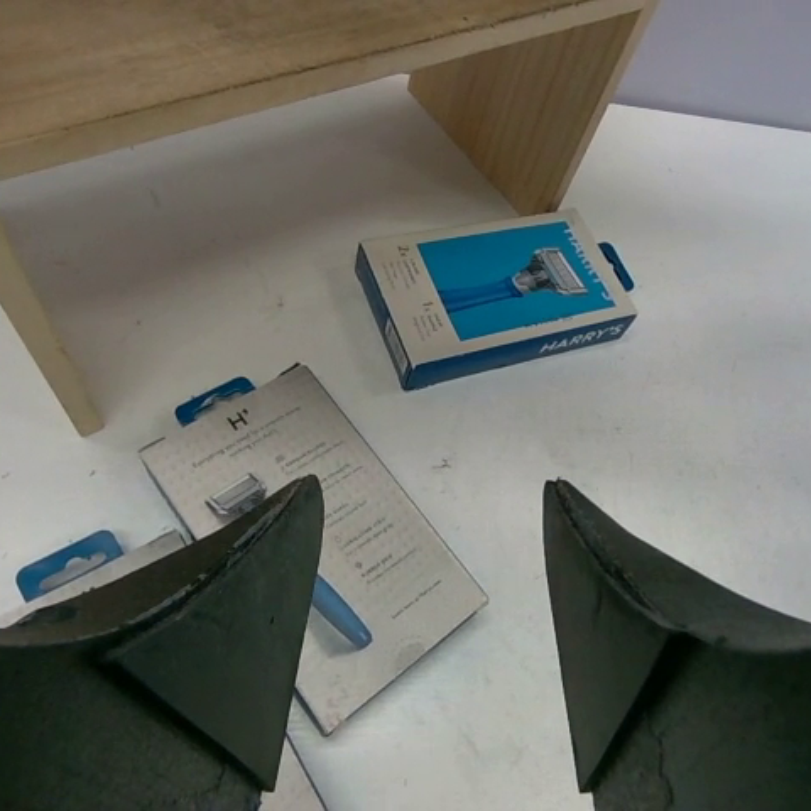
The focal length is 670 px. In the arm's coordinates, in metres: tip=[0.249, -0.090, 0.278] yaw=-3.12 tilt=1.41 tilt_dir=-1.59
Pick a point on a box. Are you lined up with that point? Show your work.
Box: at (470, 299)
Going straight down, the gripper lands at: (351, 660)
Gap right in the picture ≈ 0.062 m
Gap up in the picture ≈ 0.250 m
Picture right, in the arm's axes = (cos(yaw), sin(yaw)) = (cos(-3.12), sin(-3.12)) = (-1.000, -0.022)
Picture up, in the arm's axes = (-sin(yaw), cos(yaw)) = (0.022, -1.000)
Move = gap right × picture right + gap up × picture up = 0.062 × (-1.000, -0.022) + 0.250 × (0.022, -1.000) = (-0.057, -0.251) m
Goal = tip + move = (0.249, -0.090) + (-0.057, -0.251) = (0.192, -0.341) m
Length of the move = √((-0.057)² + (-0.251)²) = 0.257 m
Lined up (within 0.02 m)? 0.257 ≥ 0.02, so no
